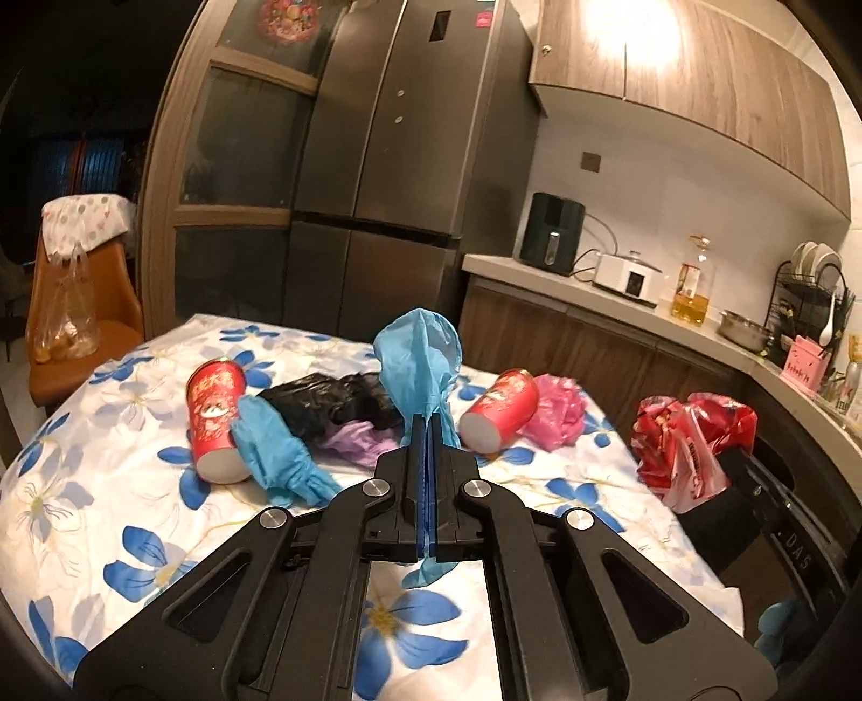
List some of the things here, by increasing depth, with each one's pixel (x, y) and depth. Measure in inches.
red paper cup: [214, 390], 8.6 in
black plastic bag: [307, 405], 9.4 in
purple plastic bag: [358, 442], 10.4 in
red paper cup: [494, 419], 12.1 in
pink plastic bag: [557, 421], 14.2 in
gray refrigerator: [417, 157], 33.6 in
cooking oil bottle: [695, 281], 35.2 in
black air fryer: [551, 238], 43.1 in

